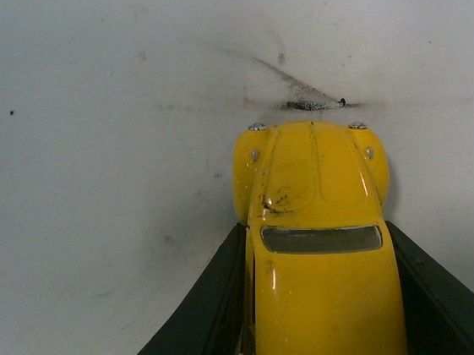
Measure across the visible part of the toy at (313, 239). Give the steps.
Physical size ≈ 3.6 cm
Opposite edges: (245, 244), (389, 235)
Size in pixels = √((389 − 245)² + (244 − 235)²) = 144 px
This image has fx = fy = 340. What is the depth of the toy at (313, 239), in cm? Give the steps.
Distance from the camera = focal length × physical size ÷ size in pixels = 340 × 3.6 ÷ 144 = 8.5 cm
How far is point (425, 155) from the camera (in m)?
0.12
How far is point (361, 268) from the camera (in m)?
0.08
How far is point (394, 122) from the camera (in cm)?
12.6
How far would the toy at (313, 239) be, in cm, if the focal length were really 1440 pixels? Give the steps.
Distance from the camera = focal length × physical size ÷ size in pixels = 1440 × 3.6 ÷ 144 = 36.0 cm
